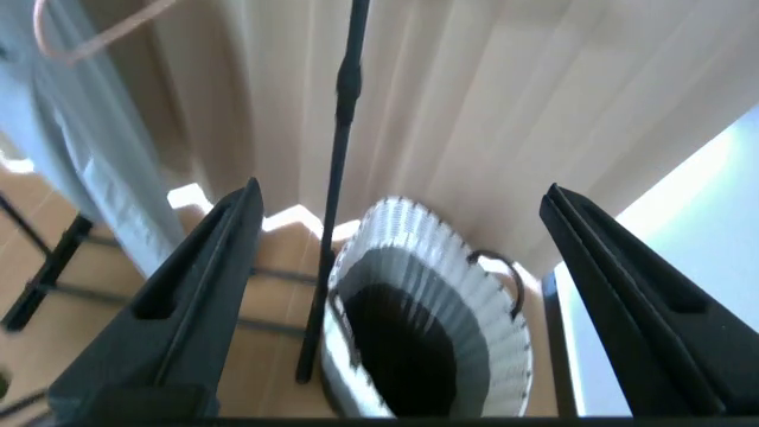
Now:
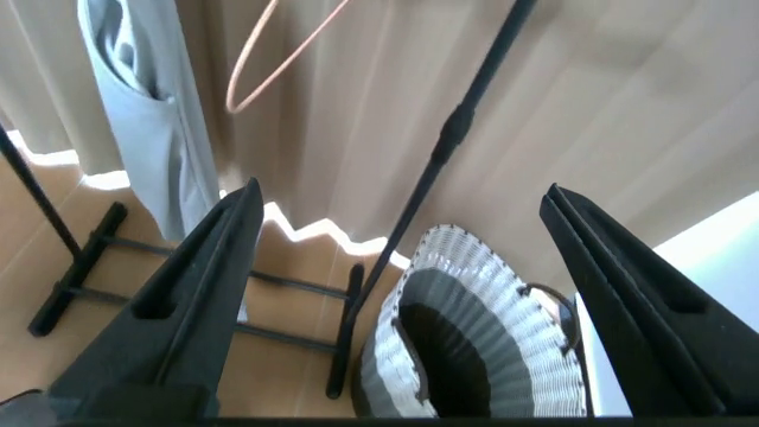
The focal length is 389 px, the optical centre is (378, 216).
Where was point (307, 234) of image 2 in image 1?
[279, 222]
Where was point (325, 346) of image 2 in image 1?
[295, 332]
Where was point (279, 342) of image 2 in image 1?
[248, 329]
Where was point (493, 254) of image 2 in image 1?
[442, 223]
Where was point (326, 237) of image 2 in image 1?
[299, 225]
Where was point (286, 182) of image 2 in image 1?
[247, 170]
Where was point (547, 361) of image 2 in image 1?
[500, 328]
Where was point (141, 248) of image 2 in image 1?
[112, 244]
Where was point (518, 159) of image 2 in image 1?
[467, 124]
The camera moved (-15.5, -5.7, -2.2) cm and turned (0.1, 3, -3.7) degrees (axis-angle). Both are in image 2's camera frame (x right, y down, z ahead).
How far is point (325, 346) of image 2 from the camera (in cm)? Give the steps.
In image 1: (295, 332)
Lens distortion: small
Corrected for the turn = (295, 332) rotated by (-0.1, -3, 3.7) degrees = (266, 328)
Parallax in x = 266 - 325 = -59 px
Pixels from centre = 266 - 378 = -112 px
Depth = (focal length · move right - pixels from centre · move ahead) / parallax = (389 · (-15.5) - (-112) · (-2.2)) / (-59) = (-6029.5 - 246.4) / (-59) = -6275.9 / (-59) = 106.4 cm
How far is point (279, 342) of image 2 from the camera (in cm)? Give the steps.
In image 1: (248, 329)
Lens distortion: small
Corrected for the turn = (248, 329) rotated by (-0.1, -3, 3.7) degrees = (218, 323)
Parallax in x = 218 - 279 = -61 px
Pixels from centre = 218 - 378 = -160 px
Depth = (focal length · move right - pixels from centre · move ahead) / parallax = (389 · (-15.5) - (-160) · (-2.2)) / (-61) = (-6029.5 - 352) / (-61) = -6381.5 / (-61) = 104.6 cm
